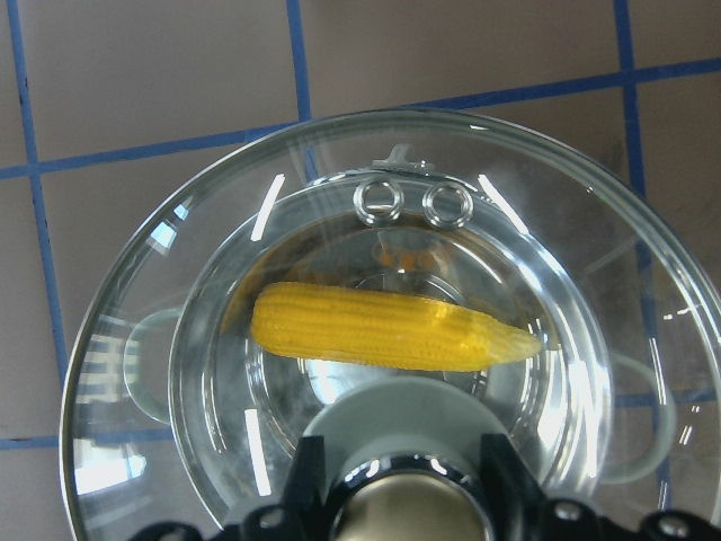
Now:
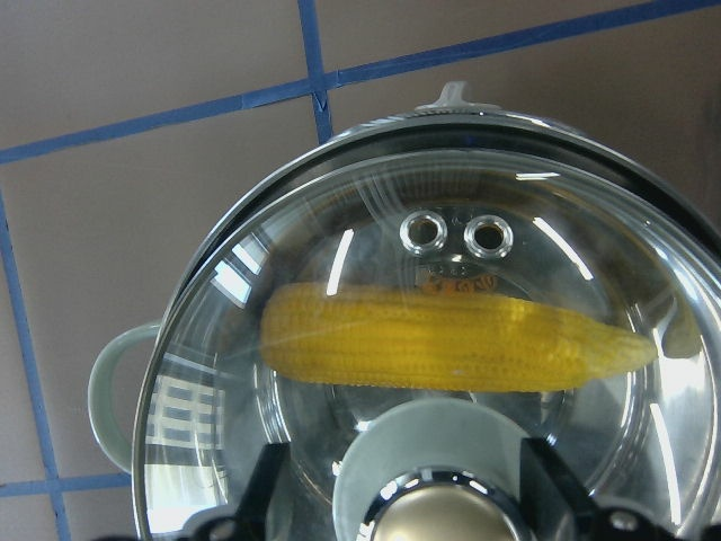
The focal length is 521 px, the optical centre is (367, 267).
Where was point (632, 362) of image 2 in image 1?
[522, 352]
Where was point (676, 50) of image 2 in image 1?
[582, 118]
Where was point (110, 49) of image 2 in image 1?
[141, 86]
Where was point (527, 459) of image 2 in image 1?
on the gripper
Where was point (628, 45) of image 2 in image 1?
[546, 112]
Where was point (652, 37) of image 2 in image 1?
[565, 108]
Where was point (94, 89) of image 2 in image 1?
[125, 117]
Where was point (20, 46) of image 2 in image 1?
[66, 78]
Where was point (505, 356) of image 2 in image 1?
[429, 342]
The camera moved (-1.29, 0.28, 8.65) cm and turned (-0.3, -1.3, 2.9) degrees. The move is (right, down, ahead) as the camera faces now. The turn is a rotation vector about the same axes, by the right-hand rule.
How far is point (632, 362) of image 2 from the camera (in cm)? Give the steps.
In image 1: (522, 352)
Lens distortion: small
Without the rotation = (522, 352) rotated by (0.3, 1.3, -2.9) degrees = (539, 342)
Parallax in x = 539 − 632 = -93 px
Pixels from centre = 539 − 367 = 172 px
Depth = (focal length × move right − pixels from centre × move ahead) / parallax = (521 × (-1.29) − 172 × 8.65) / (-93) = (-672.09 − 1487.8) / (-93) = -2159.89 / (-93) = 23.2 cm
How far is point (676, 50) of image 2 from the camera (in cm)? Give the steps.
In image 1: (582, 118)
Lens distortion: small
Without the rotation = (582, 118) rotated by (0.3, 1.3, -2.9) degrees = (588, 102)
Parallax in x = 588 − 676 = -88 px
Pixels from centre = 588 − 367 = 221 px
Depth = (focal length × move right − pixels from centre × move ahead) / parallax = (521 × (-1.29) − 221 × 8.65) / (-88) = (-672.09 − 1911.65) / (-88) = -2583.74 / (-88) = 29.4 cm
